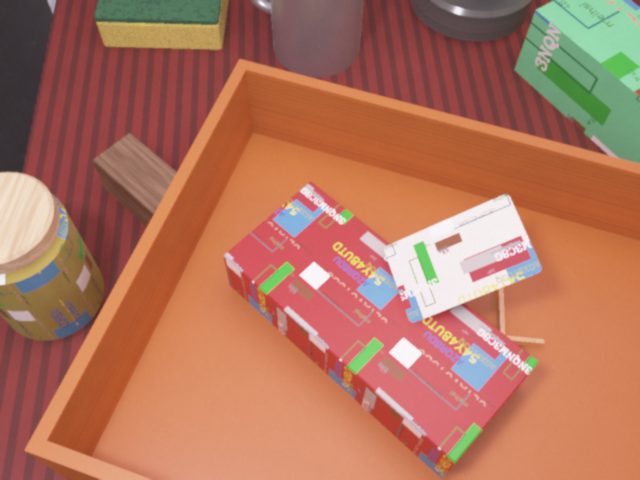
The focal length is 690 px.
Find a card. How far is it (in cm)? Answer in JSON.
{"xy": [462, 258], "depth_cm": 42.8}
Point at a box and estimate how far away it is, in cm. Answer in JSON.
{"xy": [371, 328], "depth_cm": 42.9}
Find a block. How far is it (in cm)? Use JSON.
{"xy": [134, 176], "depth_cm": 49.6}
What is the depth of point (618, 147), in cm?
54.6
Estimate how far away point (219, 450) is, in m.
0.43
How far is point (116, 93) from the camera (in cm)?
58.8
